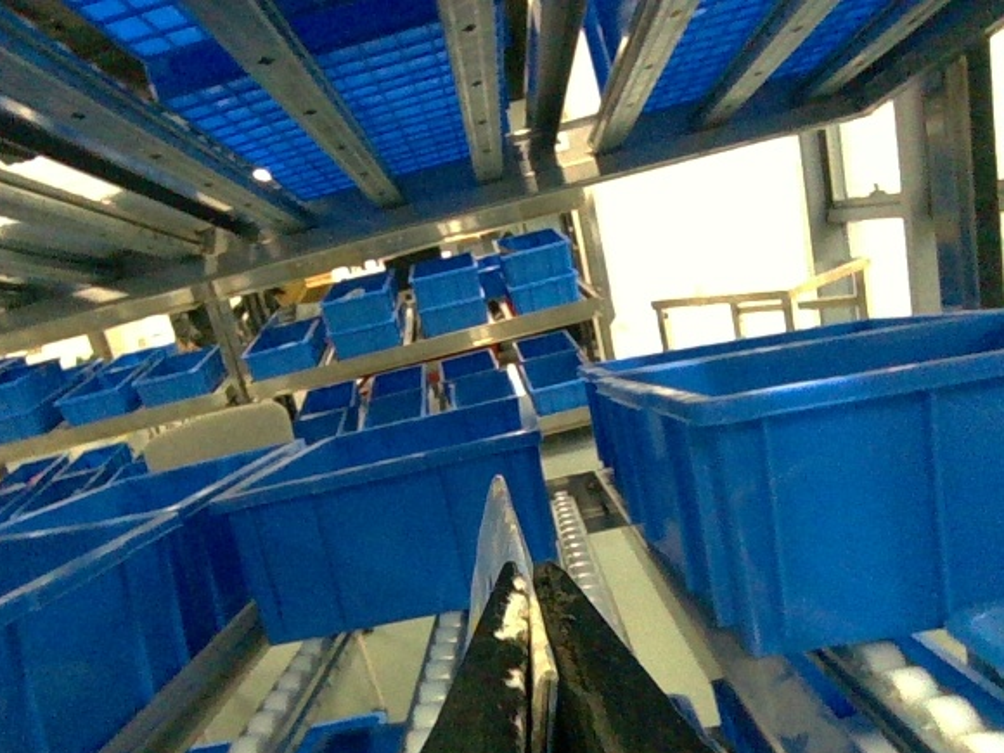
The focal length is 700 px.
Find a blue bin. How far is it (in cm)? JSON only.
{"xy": [329, 527], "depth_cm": 70.0}
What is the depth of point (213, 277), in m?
0.960
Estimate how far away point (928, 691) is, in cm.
42.0
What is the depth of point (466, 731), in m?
0.066
